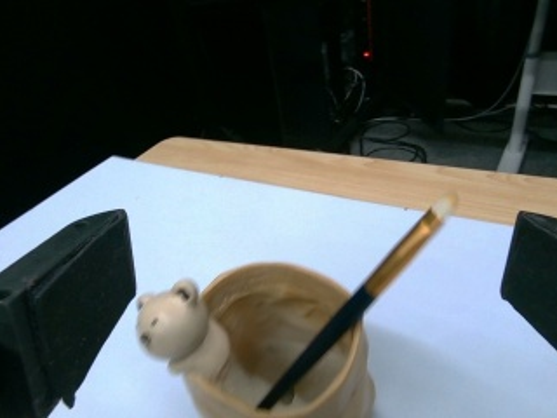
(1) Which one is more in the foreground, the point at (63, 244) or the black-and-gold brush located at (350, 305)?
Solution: the point at (63, 244)
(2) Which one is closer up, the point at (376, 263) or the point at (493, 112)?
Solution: the point at (376, 263)
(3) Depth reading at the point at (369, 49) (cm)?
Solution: 177.3 centimeters
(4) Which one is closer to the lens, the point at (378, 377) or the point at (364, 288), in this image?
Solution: the point at (364, 288)
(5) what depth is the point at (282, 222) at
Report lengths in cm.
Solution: 32.6 centimeters
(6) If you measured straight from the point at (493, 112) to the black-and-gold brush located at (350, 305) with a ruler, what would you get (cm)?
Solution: 183.6 centimeters
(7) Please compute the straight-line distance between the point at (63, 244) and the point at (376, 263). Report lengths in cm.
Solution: 22.9 centimeters
